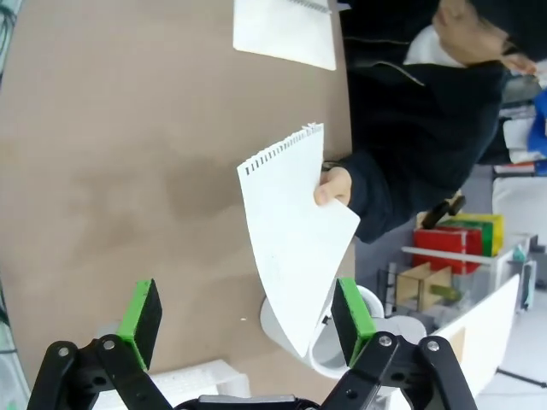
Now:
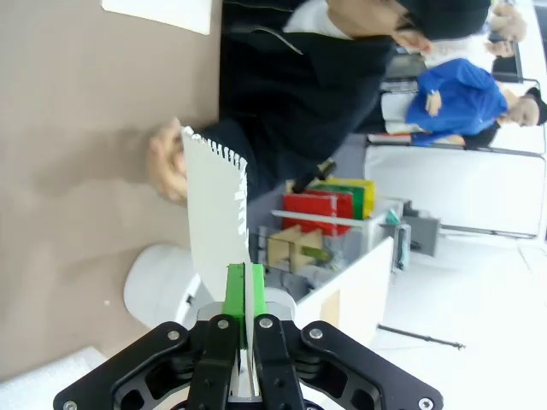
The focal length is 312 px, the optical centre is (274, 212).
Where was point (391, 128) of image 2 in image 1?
[515, 157]
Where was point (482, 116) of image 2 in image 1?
out of view
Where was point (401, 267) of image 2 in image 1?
[526, 308]
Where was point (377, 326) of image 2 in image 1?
[496, 370]
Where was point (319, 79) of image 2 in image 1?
[442, 108]
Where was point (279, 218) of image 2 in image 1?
[410, 254]
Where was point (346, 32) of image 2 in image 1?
[459, 61]
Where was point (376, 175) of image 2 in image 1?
[504, 209]
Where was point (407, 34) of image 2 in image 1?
[513, 58]
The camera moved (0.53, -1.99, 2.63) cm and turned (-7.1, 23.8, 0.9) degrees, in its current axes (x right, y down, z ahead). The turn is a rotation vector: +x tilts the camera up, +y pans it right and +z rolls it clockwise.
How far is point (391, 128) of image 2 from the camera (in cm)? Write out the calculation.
Same point in image 1: (515, 157)
Lens distortion: too large to triangulate
Depth ~ 170.5 cm
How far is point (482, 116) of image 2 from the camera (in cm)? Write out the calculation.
Same point in image 1: out of view, so can't triangulate
Depth ~ 136.0 cm
